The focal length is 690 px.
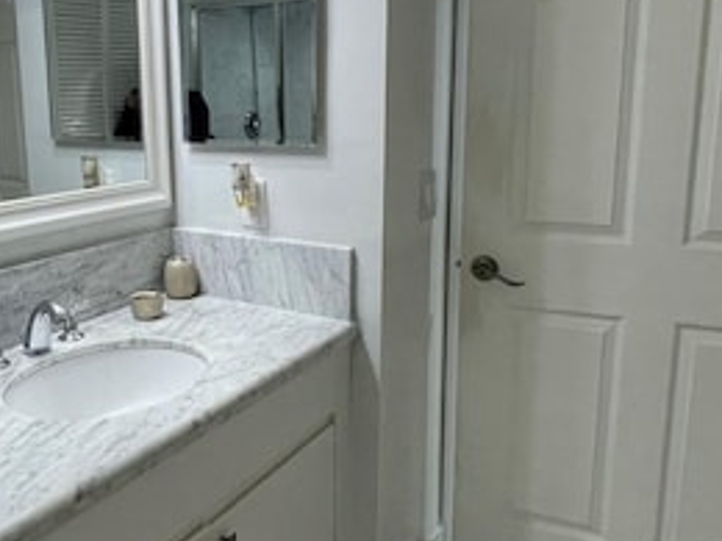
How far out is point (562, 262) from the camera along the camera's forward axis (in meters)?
1.78

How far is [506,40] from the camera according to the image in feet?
5.53

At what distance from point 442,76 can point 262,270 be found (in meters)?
0.66

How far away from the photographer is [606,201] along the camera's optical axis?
5.61ft

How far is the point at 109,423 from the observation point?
1060mm

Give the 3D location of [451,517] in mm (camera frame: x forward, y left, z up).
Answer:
(2058, -213, -674)

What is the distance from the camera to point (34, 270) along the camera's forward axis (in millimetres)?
1361

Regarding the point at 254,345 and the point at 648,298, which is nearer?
the point at 254,345

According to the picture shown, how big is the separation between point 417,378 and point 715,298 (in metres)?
0.67

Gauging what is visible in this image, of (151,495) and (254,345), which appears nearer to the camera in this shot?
(151,495)

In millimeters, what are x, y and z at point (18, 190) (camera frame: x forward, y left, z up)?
(1323, 726, 169)

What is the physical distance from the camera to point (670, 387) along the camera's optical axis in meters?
1.78

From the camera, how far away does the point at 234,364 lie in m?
1.32

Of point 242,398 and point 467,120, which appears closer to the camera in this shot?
point 242,398

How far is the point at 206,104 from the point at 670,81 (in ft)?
3.32

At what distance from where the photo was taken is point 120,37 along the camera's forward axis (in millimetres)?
1535

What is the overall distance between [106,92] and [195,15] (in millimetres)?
290

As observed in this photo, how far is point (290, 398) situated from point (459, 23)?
1.00 m

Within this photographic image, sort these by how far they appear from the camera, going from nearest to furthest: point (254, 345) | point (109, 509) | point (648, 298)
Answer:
point (109, 509) < point (254, 345) < point (648, 298)

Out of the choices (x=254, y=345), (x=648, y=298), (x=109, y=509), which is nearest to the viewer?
(x=109, y=509)

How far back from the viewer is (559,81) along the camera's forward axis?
65.8 inches

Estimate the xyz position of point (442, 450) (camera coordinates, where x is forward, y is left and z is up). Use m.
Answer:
(2.05, -0.19, -0.49)

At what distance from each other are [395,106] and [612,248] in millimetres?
606
